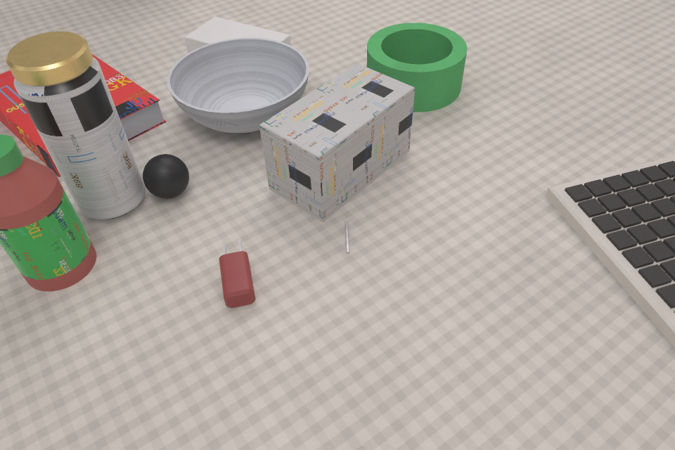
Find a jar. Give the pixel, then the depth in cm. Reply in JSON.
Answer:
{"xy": [77, 122], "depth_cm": 40.4}

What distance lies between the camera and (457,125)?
56.3 centimetres

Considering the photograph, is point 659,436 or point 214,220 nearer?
point 659,436

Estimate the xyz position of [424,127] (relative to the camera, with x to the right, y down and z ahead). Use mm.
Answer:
(89, -100, 562)

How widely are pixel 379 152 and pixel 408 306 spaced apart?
5.88 inches

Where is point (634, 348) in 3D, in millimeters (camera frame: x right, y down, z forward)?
(207, 86, 380)

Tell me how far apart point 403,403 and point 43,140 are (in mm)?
332

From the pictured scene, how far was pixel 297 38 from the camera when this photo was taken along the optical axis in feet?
2.299

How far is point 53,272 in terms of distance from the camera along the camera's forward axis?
414mm

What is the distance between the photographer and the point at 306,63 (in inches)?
22.01

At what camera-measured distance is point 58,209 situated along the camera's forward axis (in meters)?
0.393

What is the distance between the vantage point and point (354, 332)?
39.4cm

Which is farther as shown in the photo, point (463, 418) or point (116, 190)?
point (116, 190)

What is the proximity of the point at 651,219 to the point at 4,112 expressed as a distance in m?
0.611

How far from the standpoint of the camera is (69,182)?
0.447 metres

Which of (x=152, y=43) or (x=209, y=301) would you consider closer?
(x=209, y=301)

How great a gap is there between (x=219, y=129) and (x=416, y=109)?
0.676 ft

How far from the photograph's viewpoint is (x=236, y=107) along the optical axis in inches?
23.17
